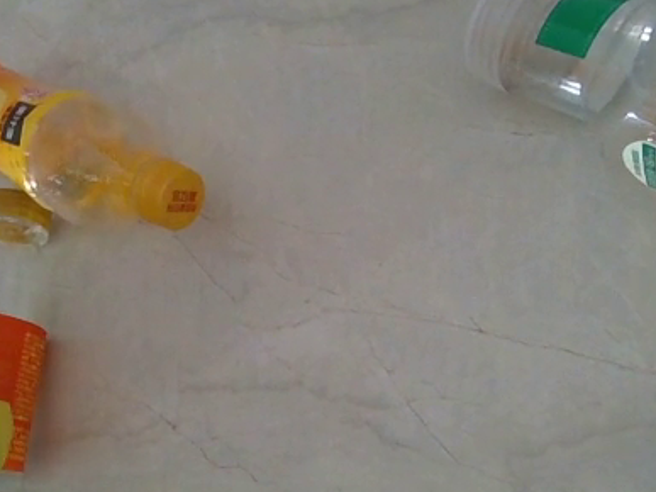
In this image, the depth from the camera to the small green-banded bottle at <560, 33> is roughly 23 centimeters.
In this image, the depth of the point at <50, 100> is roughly 32 centimeters.
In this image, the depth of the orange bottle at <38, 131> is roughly 31 centimeters.
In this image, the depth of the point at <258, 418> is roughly 29 centimeters.
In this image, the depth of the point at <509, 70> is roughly 25 centimeters.
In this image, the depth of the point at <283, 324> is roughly 30 centimeters.
